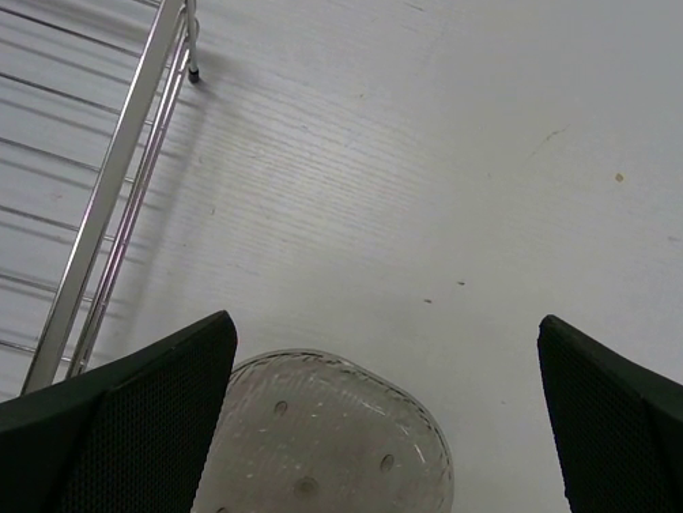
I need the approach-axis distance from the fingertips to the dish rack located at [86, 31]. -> 0.192 m.
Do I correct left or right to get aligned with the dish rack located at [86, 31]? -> Left.
